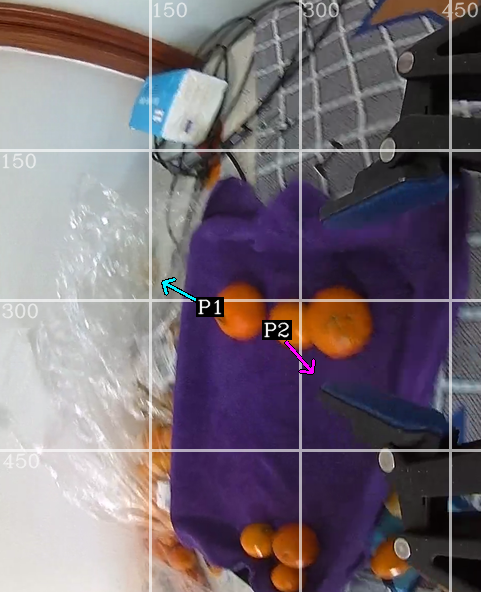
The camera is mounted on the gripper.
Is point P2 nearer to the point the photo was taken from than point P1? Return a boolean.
True
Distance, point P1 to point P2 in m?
0.190
